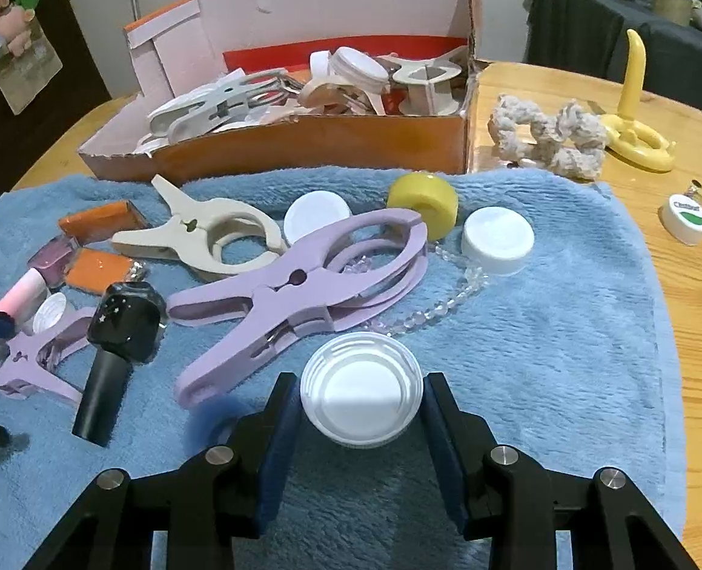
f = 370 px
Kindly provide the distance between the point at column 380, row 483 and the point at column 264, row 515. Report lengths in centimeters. 5.0 centimeters
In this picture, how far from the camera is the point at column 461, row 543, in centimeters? 9.1 centimeters
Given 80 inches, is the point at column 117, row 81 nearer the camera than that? yes
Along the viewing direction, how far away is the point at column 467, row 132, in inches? 5.6 inches
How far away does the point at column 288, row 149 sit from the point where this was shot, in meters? 0.166 meters
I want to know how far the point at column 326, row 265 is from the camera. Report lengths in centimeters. 14.2 centimeters
